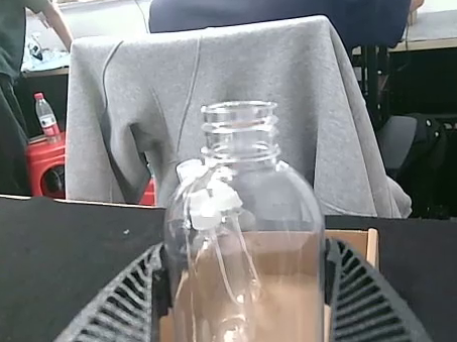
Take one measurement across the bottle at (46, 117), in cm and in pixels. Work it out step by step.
Real span ≈ 15.0 cm
Edge pixels: (37, 92), (55, 142)
Span in the image = sqrt((55 - 37)^2 + (142 - 92)^2) = 53 px
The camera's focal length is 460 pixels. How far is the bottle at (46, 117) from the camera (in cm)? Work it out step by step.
Distance = focal length * real span / span in the image = 460 * 15.0 / 53 = 130.2 cm
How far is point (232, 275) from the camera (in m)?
0.120
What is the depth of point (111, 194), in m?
0.735
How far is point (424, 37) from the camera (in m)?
1.116
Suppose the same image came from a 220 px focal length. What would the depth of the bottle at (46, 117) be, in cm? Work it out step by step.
Distance = focal length * real span / span in the image = 220 * 15.0 / 53 = 62.3 cm
